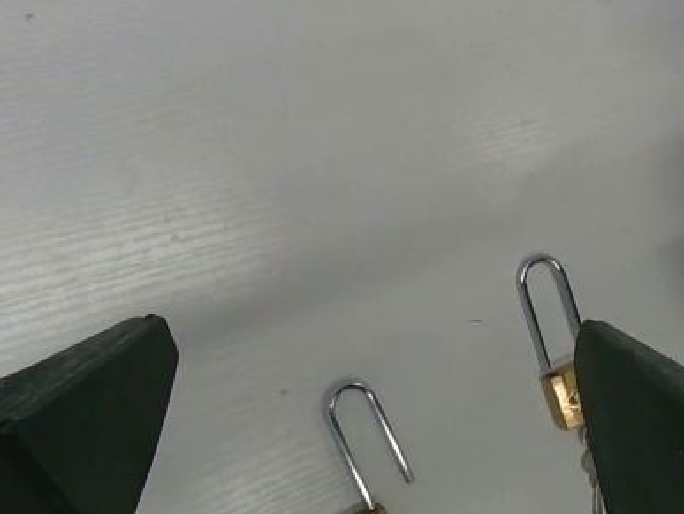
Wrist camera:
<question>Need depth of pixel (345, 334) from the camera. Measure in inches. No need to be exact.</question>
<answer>The depth is 12 inches.</answer>
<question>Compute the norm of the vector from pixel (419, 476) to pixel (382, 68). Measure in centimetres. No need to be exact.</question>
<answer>About 18 centimetres.</answer>
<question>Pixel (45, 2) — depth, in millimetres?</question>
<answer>Roughly 274 millimetres from the viewpoint.</answer>
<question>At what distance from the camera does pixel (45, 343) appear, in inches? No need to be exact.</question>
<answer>Its depth is about 10 inches.</answer>
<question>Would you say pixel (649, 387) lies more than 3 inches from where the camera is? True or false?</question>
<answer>true</answer>
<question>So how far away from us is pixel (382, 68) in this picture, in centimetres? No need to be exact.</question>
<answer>Roughly 31 centimetres from the viewpoint.</answer>
